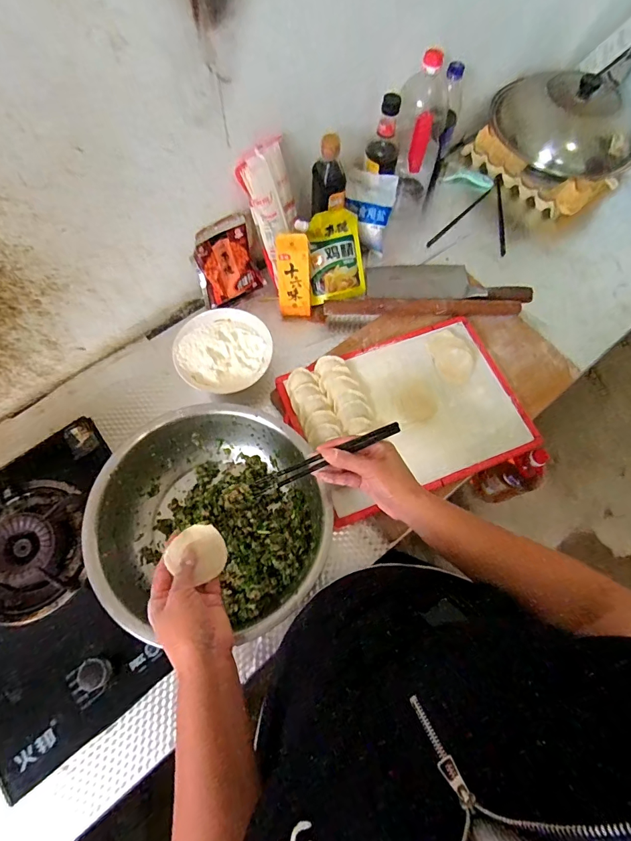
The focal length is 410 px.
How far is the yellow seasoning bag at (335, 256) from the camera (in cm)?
79.0
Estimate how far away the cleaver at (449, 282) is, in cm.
83.6
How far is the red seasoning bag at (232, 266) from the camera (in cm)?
77.6
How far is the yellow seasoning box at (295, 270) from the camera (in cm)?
76.6
